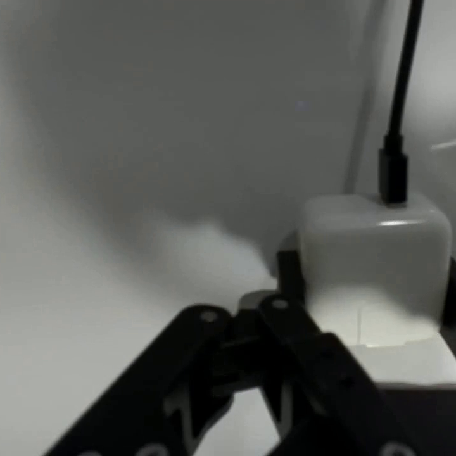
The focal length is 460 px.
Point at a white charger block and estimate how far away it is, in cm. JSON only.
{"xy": [373, 246], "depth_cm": 14.2}
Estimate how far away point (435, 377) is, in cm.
18.4
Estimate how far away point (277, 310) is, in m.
0.122
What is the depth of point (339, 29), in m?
0.156
